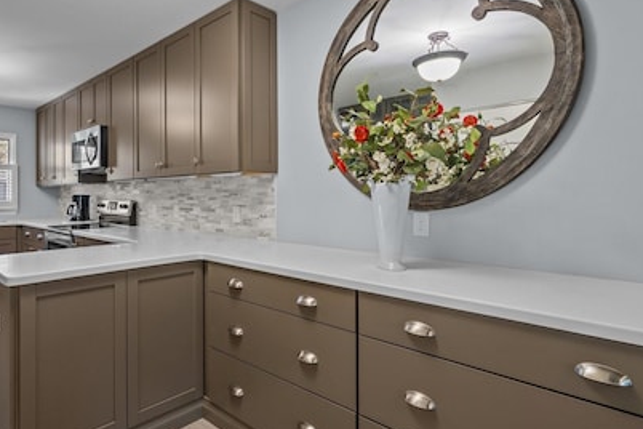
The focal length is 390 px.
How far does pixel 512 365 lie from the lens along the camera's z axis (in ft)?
4.19

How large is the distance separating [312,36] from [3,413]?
2.54 meters

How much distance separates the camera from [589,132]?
169 cm

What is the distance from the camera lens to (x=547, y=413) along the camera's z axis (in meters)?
1.24

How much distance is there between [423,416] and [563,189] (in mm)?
1034

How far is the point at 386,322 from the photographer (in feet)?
4.95

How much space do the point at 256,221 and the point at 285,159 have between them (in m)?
0.52

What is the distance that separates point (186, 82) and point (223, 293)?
161 cm

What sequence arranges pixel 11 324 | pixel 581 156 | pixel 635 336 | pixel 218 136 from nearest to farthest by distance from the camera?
pixel 635 336
pixel 11 324
pixel 581 156
pixel 218 136

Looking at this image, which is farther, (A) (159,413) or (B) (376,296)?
(A) (159,413)

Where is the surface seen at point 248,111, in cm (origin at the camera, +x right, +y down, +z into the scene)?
(-49, -67, 244)

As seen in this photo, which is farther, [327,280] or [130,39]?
[130,39]

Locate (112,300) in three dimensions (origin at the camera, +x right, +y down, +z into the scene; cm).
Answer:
(-101, 41, 174)

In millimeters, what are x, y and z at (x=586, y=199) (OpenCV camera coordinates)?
(975, -70, 1707)

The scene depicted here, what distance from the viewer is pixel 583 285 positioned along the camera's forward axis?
157cm

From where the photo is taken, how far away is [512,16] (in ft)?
5.87

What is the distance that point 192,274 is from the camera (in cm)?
211

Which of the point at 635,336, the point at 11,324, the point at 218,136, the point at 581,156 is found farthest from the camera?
the point at 218,136

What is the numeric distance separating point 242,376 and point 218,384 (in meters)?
0.22

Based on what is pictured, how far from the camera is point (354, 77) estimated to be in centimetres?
225

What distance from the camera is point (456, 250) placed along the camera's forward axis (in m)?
2.00

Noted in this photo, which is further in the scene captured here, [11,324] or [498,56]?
[498,56]

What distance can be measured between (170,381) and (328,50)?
208 centimetres
